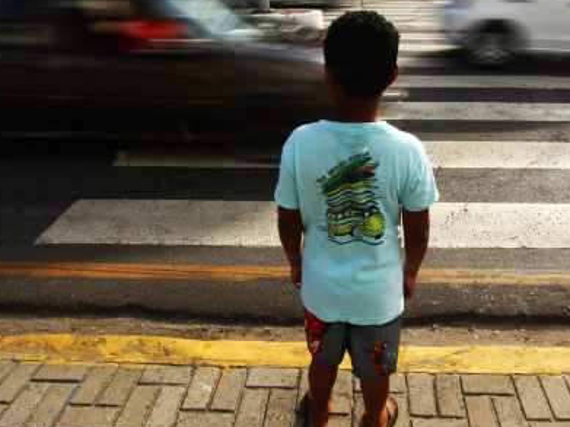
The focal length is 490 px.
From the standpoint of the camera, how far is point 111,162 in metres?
4.64

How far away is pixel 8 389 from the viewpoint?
7.92 ft

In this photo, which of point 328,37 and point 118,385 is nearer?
point 328,37

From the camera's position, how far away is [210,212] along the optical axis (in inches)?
149

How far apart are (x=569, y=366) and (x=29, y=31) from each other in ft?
15.0

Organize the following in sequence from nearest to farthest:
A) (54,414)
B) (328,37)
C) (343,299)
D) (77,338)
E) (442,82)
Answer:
(328,37)
(343,299)
(54,414)
(77,338)
(442,82)

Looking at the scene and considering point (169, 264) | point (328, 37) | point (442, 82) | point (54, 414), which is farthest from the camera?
point (442, 82)

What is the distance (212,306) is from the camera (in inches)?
114

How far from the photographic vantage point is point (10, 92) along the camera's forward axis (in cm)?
444

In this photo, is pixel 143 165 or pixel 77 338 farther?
pixel 143 165

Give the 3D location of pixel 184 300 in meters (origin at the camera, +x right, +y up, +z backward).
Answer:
(-0.55, -0.49, -2.96)

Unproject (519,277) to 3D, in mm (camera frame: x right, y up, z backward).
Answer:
(1430, -390, -2884)

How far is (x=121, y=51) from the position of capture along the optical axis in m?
4.15

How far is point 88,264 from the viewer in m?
3.30

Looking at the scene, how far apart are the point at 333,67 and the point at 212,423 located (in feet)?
5.09

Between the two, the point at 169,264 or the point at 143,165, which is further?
the point at 143,165

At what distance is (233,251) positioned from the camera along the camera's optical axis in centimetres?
333

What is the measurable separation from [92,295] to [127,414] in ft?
3.27

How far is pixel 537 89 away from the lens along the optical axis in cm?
604

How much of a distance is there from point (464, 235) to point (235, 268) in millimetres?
1549

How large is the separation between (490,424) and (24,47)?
4372mm

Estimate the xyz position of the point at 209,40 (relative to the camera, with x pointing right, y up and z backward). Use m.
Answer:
(-0.63, 1.48, -4.17)

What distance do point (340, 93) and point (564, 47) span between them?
6.77 meters
